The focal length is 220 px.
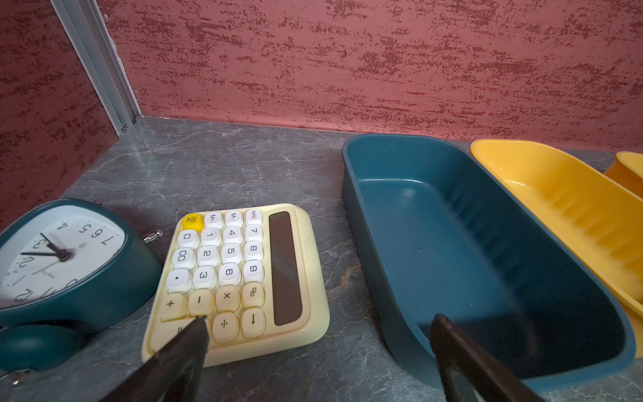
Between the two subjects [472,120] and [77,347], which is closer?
[77,347]

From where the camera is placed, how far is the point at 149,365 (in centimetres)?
6.9

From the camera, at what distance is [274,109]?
1.391 ft

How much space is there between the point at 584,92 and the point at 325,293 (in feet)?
2.07

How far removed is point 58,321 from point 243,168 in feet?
0.70

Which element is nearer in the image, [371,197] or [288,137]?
[371,197]

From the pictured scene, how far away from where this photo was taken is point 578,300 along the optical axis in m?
0.17

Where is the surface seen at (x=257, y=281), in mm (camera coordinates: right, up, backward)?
(-49, -61, -179)

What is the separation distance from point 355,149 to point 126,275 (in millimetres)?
237

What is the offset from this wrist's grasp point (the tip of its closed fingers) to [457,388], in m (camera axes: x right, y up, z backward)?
(0.049, -0.013, 0.015)

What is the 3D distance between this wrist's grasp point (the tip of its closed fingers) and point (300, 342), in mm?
80

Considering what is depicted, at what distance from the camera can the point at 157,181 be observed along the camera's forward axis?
0.28 metres

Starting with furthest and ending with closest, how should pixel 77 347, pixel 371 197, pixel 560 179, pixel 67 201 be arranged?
1. pixel 560 179
2. pixel 371 197
3. pixel 67 201
4. pixel 77 347

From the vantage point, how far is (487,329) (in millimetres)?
193

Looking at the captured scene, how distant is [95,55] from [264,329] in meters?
0.44

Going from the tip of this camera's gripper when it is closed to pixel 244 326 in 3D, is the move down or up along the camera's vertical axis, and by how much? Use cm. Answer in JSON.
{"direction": "down", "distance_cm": 3.2}

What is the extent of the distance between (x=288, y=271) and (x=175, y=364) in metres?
0.12

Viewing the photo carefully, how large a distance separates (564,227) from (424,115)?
0.27 metres

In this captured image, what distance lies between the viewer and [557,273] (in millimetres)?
183

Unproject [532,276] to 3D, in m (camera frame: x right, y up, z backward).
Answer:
(0.190, -0.064, -0.199)

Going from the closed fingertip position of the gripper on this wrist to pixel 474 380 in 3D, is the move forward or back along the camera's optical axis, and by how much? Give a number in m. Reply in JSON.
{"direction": "back", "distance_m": 0.026}

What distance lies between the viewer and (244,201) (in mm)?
268

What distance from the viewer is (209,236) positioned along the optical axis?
7.88 inches

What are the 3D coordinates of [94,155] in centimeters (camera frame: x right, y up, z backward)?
(-35.0, 6.4, -35.0)

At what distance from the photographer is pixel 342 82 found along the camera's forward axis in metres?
0.40

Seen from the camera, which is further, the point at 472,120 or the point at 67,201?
the point at 472,120

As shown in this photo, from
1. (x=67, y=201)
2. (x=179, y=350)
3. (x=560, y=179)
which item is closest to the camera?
(x=179, y=350)
